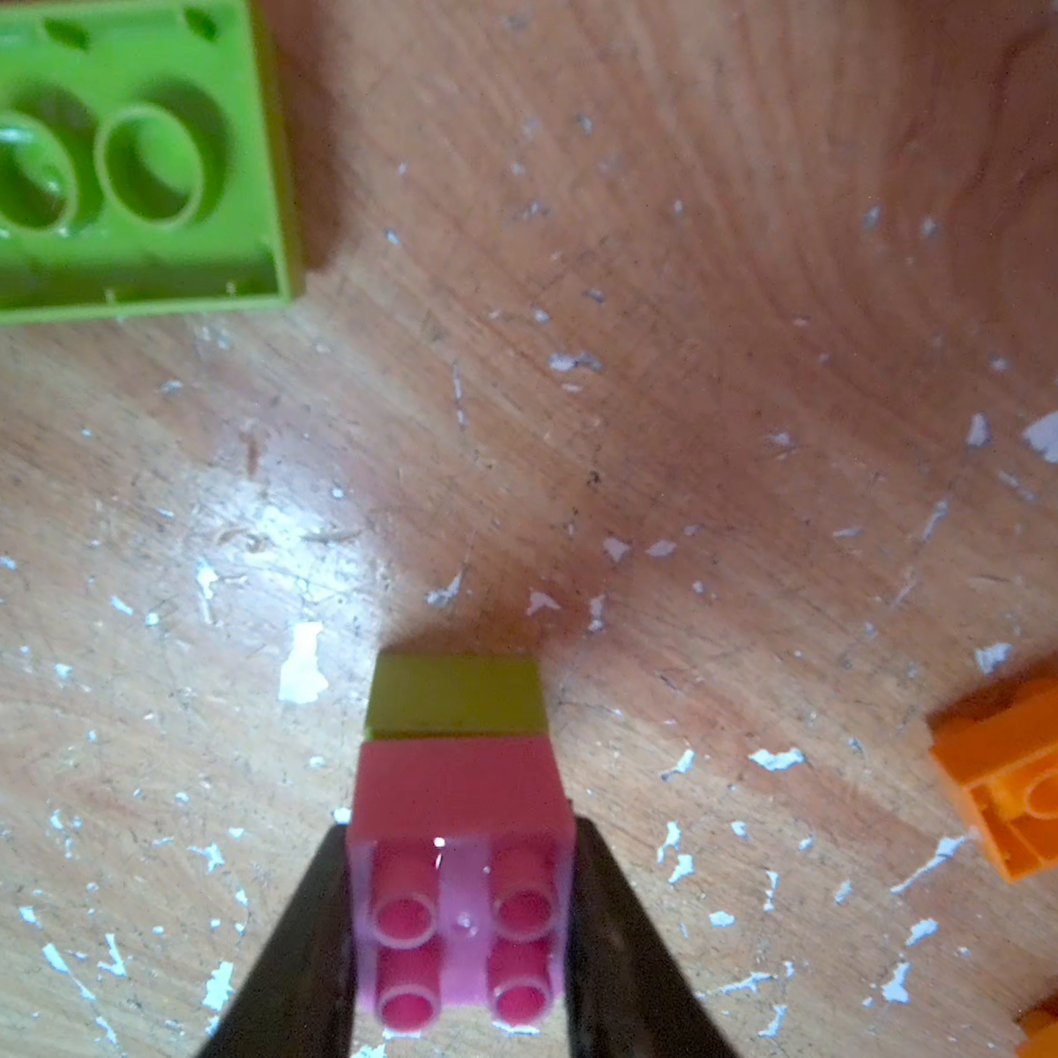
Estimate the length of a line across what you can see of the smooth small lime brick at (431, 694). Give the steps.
Physical size ≈ 3.2 cm
Endpoints: (369, 696), (542, 691)
Size in the image = sqrt((542 - 369)^2 + (696 - 691)^2) = 173 px
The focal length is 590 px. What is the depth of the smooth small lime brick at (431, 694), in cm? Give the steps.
Depth = focal length * physical size / size in the image = 590 * 3.2 / 173 = 10.9 cm
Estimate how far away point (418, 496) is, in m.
0.106
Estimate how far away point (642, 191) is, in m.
0.087
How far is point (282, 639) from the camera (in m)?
0.117
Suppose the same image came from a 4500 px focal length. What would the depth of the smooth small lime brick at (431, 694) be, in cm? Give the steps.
Depth = focal length * physical size / size in the image = 4500 * 3.2 / 173 = 83.2 cm
